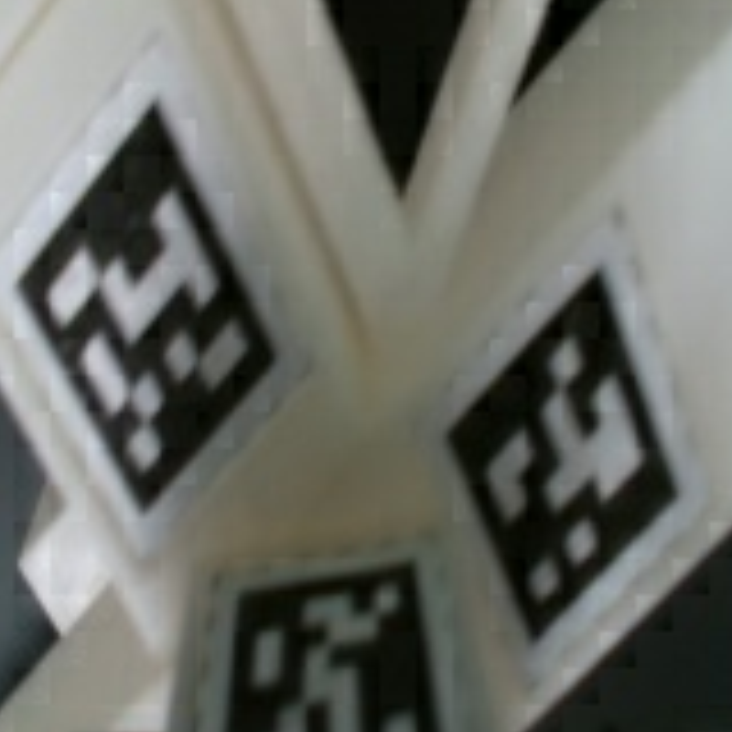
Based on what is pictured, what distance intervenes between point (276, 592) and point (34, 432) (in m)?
0.031

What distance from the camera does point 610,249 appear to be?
81 millimetres

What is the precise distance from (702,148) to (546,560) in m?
0.032

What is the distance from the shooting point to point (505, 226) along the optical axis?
3.46 inches

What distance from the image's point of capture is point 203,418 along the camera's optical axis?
3.31 inches

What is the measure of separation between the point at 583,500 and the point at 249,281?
0.140ft

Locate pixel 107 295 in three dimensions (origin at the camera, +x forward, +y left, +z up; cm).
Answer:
(8.0, 2.9, 0.4)

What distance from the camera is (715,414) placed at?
8.6 cm

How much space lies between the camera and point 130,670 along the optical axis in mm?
93

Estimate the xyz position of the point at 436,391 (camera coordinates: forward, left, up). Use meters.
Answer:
(0.085, -0.008, -0.002)

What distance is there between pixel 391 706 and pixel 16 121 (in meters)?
0.051

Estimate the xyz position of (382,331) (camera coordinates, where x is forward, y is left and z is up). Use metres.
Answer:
(0.091, -0.002, 0.002)

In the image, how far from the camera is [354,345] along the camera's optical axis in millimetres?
89

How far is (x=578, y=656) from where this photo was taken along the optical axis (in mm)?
93

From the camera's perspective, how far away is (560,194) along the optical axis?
8.4cm

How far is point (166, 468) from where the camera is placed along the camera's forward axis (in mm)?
85

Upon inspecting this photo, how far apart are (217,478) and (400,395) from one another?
23mm

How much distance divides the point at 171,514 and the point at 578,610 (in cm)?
5.1
